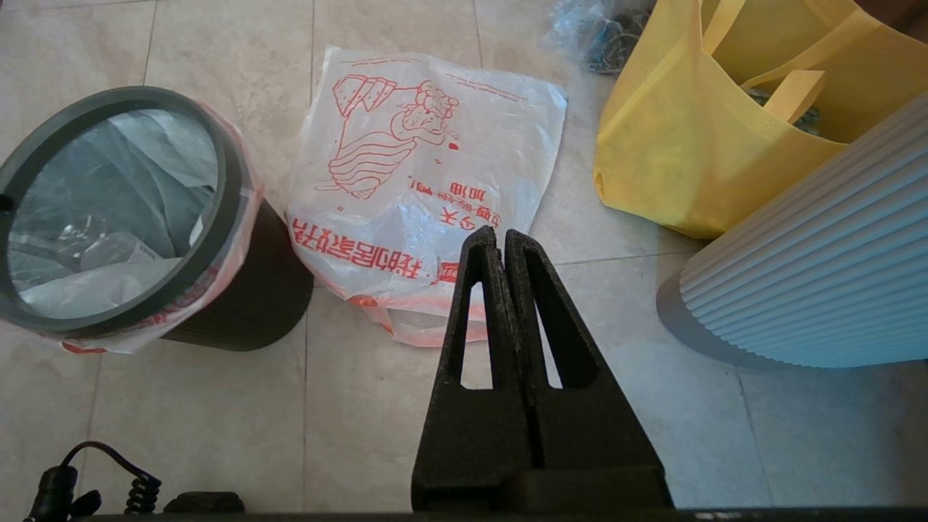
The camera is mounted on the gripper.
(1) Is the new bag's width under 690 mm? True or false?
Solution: true
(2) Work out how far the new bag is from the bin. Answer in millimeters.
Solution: around 276 mm
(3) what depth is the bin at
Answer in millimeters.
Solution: around 543 mm
